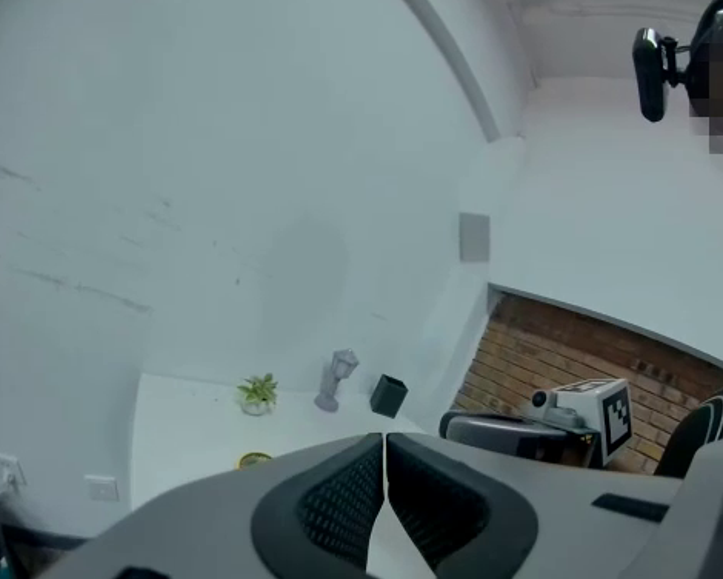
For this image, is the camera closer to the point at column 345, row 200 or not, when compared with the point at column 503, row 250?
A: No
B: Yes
B
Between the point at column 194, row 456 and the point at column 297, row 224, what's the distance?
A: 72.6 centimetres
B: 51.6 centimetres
B
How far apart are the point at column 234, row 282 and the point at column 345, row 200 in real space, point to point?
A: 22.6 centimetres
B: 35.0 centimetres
B
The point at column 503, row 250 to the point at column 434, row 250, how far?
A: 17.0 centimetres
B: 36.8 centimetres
B
